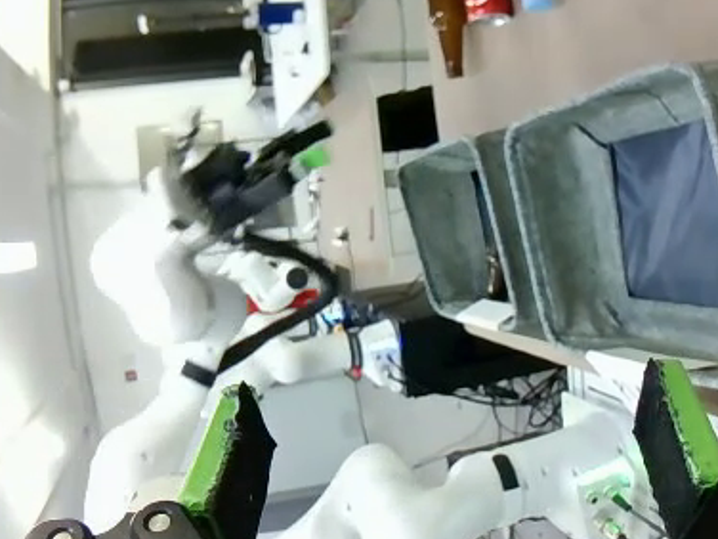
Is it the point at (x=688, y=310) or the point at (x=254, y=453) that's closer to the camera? The point at (x=254, y=453).
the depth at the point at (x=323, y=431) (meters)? 4.93 m.
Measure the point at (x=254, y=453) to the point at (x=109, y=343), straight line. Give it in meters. 5.15 m.
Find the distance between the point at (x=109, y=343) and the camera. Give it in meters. 4.92 m.
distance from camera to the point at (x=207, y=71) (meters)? 4.82 m.
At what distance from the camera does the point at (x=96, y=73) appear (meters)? 4.71 m.
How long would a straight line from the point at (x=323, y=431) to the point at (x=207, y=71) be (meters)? 2.72 m.
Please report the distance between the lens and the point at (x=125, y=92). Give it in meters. 4.76 m.
